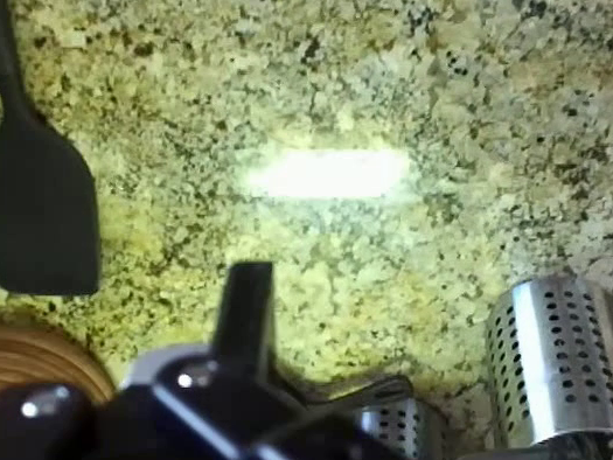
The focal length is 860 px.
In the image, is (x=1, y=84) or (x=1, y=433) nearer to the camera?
(x=1, y=433)

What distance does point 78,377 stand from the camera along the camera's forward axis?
0.789 meters

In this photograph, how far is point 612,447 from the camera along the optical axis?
588 mm

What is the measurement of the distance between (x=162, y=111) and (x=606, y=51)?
1.114ft

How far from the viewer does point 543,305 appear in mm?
687

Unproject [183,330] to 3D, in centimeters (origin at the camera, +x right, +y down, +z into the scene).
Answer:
(-11.2, 9.3, 79.4)

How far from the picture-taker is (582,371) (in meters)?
0.612

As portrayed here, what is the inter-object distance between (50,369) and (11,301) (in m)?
0.078

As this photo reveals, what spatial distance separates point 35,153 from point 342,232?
0.258 meters

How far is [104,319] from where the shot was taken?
0.797 metres

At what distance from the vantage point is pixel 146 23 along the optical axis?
644 millimetres

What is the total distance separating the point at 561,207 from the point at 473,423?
9.72 inches

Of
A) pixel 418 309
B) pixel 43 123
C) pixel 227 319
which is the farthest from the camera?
pixel 418 309

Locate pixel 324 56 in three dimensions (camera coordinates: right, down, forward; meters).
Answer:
(0.013, -0.130, 0.639)

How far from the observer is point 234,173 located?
0.702 m

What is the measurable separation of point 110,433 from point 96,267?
2.159 feet

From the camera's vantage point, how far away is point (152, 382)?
11.5 centimetres

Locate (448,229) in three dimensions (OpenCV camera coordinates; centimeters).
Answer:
(11.8, -0.1, 70.4)

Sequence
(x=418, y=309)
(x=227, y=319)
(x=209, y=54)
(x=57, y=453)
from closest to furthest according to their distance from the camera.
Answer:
(x=57, y=453), (x=227, y=319), (x=209, y=54), (x=418, y=309)

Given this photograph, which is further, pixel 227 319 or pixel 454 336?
pixel 454 336

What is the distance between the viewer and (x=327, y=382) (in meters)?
0.806

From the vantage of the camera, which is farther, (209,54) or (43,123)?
(43,123)

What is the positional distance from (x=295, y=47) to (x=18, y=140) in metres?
0.243
